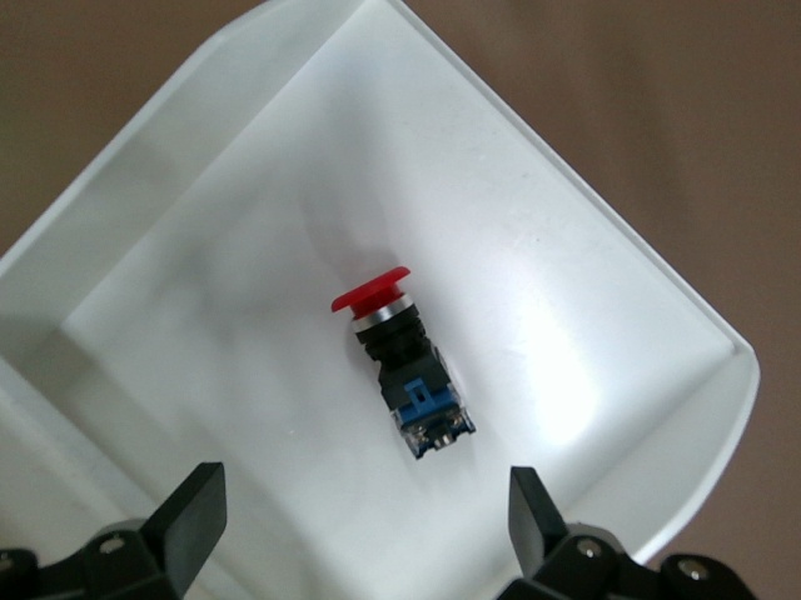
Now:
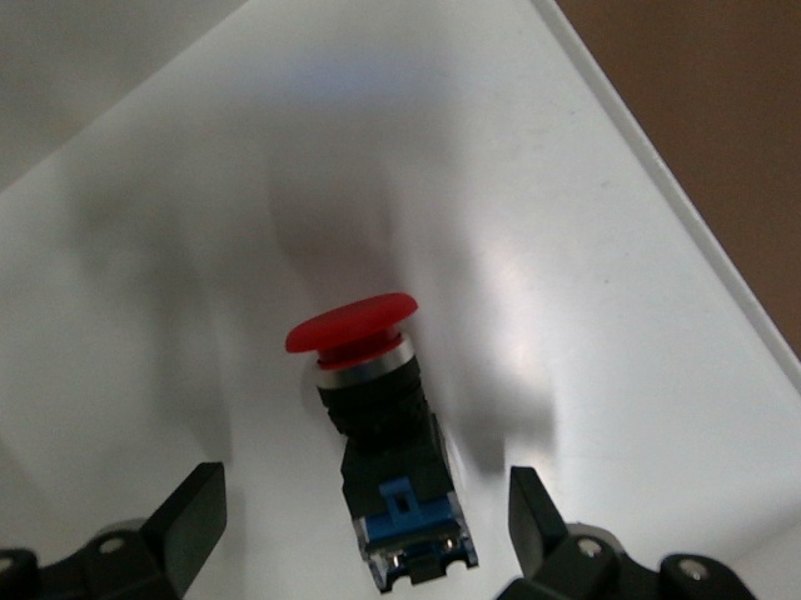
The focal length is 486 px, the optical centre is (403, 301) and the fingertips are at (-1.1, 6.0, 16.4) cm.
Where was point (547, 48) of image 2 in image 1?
[470, 94]
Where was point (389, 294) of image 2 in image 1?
[392, 268]
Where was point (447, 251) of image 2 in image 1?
[427, 237]
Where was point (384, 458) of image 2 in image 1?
[404, 368]
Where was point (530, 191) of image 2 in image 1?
[476, 188]
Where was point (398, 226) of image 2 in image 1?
[392, 227]
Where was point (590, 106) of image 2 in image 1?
[505, 126]
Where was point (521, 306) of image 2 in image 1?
[483, 265]
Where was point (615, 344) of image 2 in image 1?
[551, 281]
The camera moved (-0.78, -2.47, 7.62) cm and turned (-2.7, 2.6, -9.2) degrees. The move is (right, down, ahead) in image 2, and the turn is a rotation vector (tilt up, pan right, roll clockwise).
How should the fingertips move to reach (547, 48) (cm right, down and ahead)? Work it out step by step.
Same point in image 1: (470, 94)
Lens distortion: small
Corrected for the turn = (470, 94) rotated by (2.7, -2.6, 9.2) degrees = (483, 80)
Parallax in x = 483 - 547 = -64 px
Pixels from centre = 483 - 403 = 80 px
Depth = (focal length * move right - pixels from centre * move ahead) / parallax = (486 * (-0.78) - 80 * 7.62) / (-64) = (-379.08 - 609.6) / (-64) = -988.68 / (-64) = 15.4 cm
Right of the camera = (x - centre x) * depth / focal length = (547 - 403) * 15.4 / 486 = 4.6 cm
Down from the camera = (y - centre y) * depth / focal length = (48 - 301) * 15.4 / 486 = -8.0 cm
Offset = (right, down, depth) - fingertips = (4.6, -8.0, 15.4) - (-1.1, 6.0, 16.4) = (5.7, -14.0, -1.0) cm
Is that point where the fingertips would close? no
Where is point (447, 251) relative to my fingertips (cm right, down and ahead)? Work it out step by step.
Same point in image 1: (427, 237)
Lens distortion: small
Corrected for the turn = (427, 237) rotated by (2.7, -2.6, 9.2) degrees = (417, 217)
Parallax in y = 217 - 251 = -34 px
Pixels from centre = 217 - 301 = -84 px
Depth = (focal length * move down - pixels from centre * move ahead) / parallax = (486 * (-2.47) - (-84) * 7.62) / (-34) = (-1200.42 - (-640.08)) / (-34) = -560.34 / (-34) = 16.5 cm
Right of the camera = (x - centre x) * depth / focal length = (447 - 403) * 16.5 / 486 = 1.5 cm
Down from the camera = (y - centre y) * depth / focal length = (251 - 301) * 16.5 / 486 = -1.7 cm
Offset = (right, down, depth) - fingertips = (1.5, -1.7, 16.5) - (-1.1, 6.0, 16.4) = (2.6, -7.7, 0.1) cm
Is that point where the fingertips would close? no
